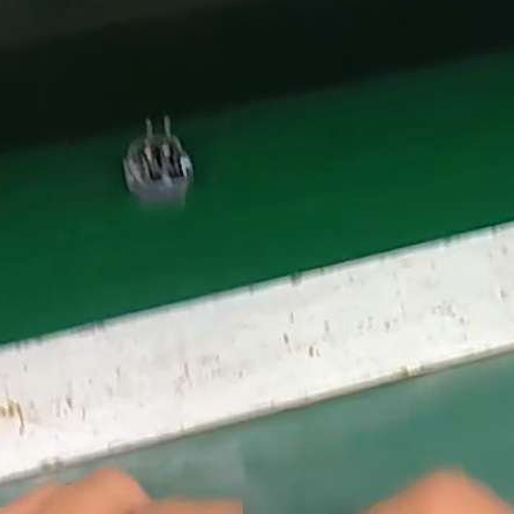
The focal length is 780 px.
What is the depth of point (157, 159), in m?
0.338
